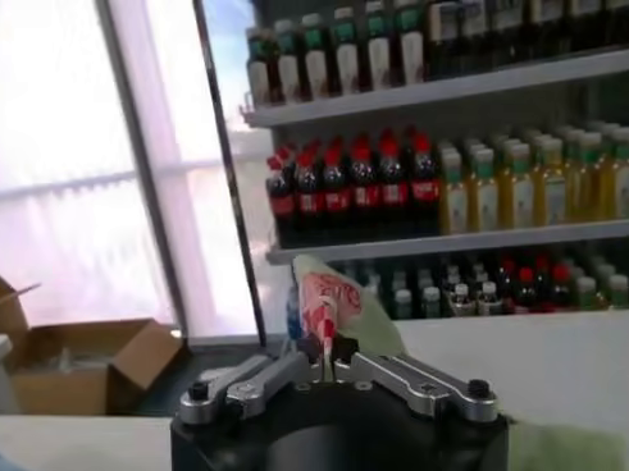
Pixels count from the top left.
> distance camera the point at (328, 243)
(Unit: feet) Tell me briefly.
In this image, the depth of the point at (328, 243) is roughly 3.6 ft.
> Depth estimate for the point at (373, 255), please. (Unit: feet) Tell me briefly.
Seen from the camera, the point at (373, 255) lies at a depth of 3.5 ft.
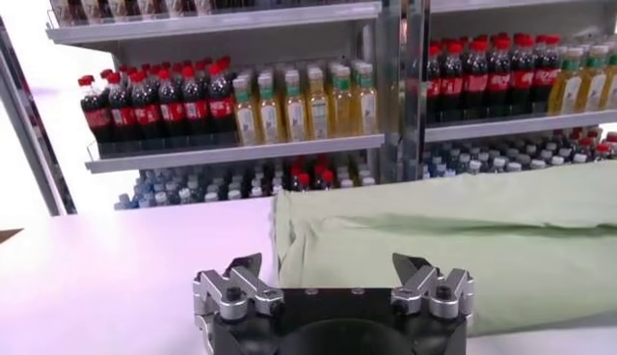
> distance camera the point at (189, 256)
(Unit: feet) Tell me briefly.
In this image, the depth of the point at (189, 256) is roughly 1.1 ft.
> Depth estimate for the point at (164, 183), please. (Unit: feet) Tell me briefly.
Seen from the camera, the point at (164, 183) lies at a depth of 3.7 ft.
